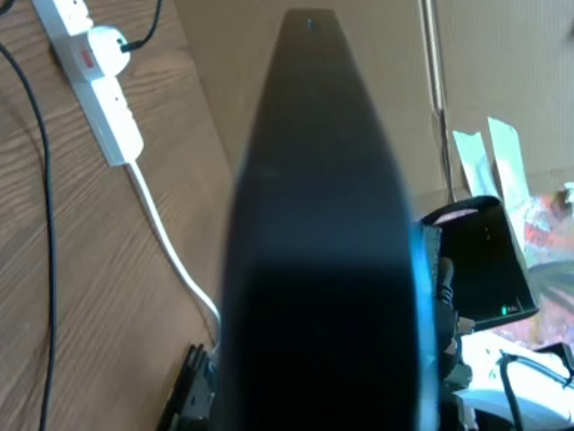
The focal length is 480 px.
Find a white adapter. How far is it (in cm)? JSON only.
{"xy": [92, 57], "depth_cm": 49.3}
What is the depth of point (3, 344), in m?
0.381
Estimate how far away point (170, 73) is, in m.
0.779
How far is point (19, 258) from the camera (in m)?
0.412
